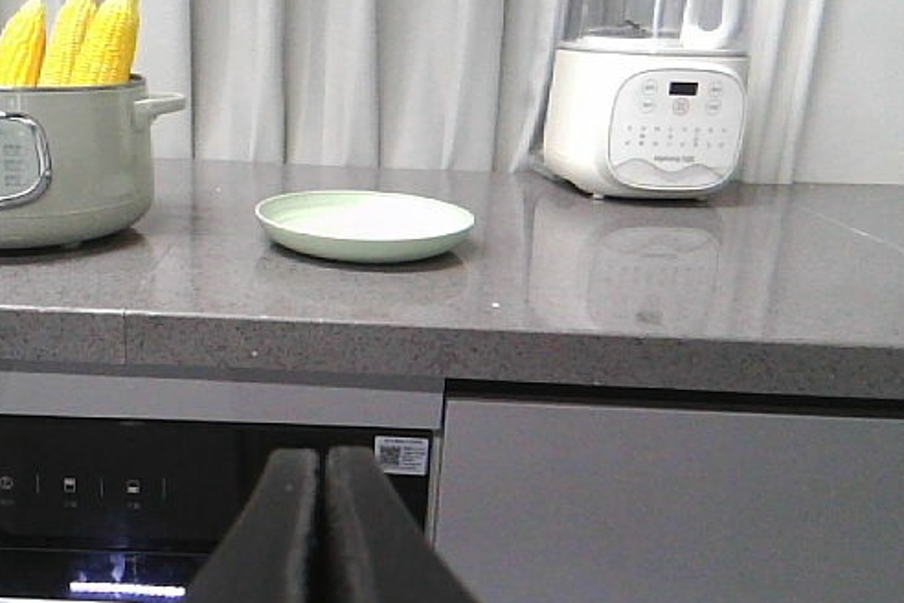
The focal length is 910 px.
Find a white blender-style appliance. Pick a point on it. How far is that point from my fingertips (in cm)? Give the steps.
Where the fingertips would meet: at (335, 518), depth ≈ 12.0 cm
White blender-style appliance: at (645, 118), depth ≈ 99.8 cm
Forward = object depth - fingertip depth = 99.8 - 12.0 = 87.8 cm
Right of the fingertips ≈ 33.8 cm
Down from the fingertips ≈ -21.9 cm
Straight-line distance = √(forward² + right² + down²) = √(87.8² + 33.8² + (-21.9)²) = 96.6 cm
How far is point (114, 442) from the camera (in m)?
0.669
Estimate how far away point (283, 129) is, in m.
1.226
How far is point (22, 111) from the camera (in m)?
0.689
